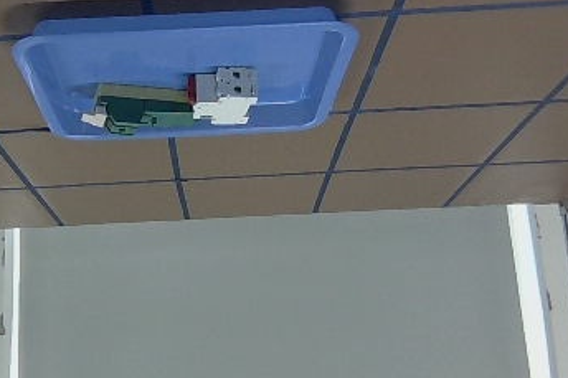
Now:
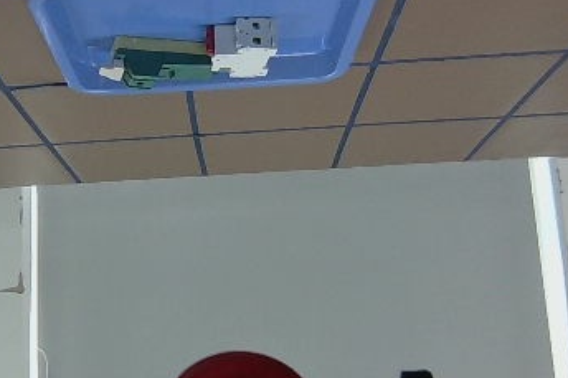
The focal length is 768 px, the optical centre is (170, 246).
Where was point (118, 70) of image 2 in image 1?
[100, 116]
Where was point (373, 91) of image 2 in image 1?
[353, 139]
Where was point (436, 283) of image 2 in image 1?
[417, 326]
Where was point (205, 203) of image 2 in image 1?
[188, 246]
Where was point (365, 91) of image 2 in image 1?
[345, 139]
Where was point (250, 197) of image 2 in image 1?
[232, 239]
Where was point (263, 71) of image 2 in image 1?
[244, 119]
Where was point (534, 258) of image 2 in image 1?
[513, 302]
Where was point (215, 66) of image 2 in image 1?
[196, 114]
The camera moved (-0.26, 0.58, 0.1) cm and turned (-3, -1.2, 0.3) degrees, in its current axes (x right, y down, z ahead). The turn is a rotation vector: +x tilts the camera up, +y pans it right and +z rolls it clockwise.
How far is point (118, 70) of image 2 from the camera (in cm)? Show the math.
In image 1: (100, 116)
Lens distortion: small
With the camera's turn undone = (100, 116) rotated by (3, 1.2, -0.3) degrees = (115, 75)
Disparity in y = 75 - 70 = 5 px, too small to triangulate
Depth by eye: about 86.4 cm
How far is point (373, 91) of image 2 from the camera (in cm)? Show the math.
In image 1: (353, 139)
Lens distortion: small
With the camera's turn undone = (353, 139) rotated by (3, 1.2, -0.3) degrees = (371, 96)
Disparity in y = 96 - 91 = 5 px, too small to triangulate
Depth by eye: about 105.2 cm
